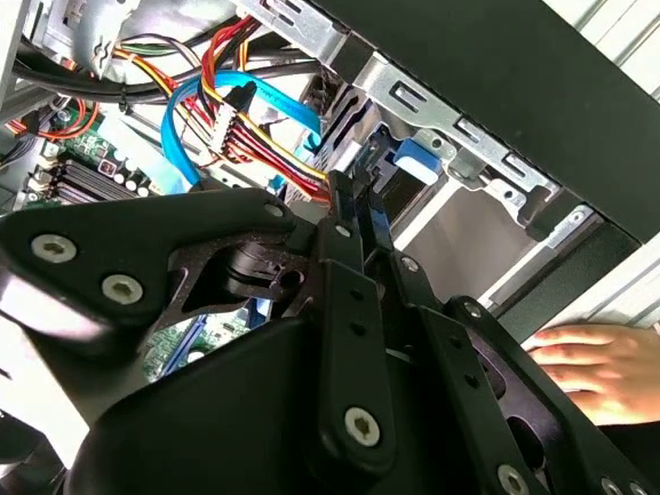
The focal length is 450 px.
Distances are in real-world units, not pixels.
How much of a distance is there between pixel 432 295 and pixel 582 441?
0.153 ft

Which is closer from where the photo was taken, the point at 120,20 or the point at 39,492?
the point at 120,20

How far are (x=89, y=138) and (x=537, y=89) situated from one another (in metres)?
0.29

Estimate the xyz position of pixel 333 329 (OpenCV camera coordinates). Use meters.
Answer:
(0.001, 0.015, 0.081)

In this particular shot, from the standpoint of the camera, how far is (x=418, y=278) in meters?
0.13

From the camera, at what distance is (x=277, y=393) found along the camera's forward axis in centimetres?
7.3

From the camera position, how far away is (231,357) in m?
0.07

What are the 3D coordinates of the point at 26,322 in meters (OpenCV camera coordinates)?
(-0.046, 0.011, 0.066)

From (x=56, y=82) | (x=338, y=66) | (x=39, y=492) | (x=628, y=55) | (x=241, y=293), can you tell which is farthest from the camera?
(x=39, y=492)

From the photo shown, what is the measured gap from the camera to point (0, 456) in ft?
1.05

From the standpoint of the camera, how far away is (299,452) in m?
0.07

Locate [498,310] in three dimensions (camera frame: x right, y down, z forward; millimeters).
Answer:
(70, 26, 190)

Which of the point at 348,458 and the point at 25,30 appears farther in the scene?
the point at 25,30

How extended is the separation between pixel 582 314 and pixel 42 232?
45.0cm

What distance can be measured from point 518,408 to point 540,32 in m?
0.10

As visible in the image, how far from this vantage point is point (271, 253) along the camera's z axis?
0.11 m

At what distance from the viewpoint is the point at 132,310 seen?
0.07 metres

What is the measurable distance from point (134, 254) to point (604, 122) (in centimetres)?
14.6

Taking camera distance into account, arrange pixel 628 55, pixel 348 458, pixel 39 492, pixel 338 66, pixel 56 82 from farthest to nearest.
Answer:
pixel 39 492 > pixel 628 55 > pixel 56 82 > pixel 338 66 > pixel 348 458

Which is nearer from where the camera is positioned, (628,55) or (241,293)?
(241,293)

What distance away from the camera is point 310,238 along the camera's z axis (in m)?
0.12

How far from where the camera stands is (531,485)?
7.0cm

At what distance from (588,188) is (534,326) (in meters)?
0.06
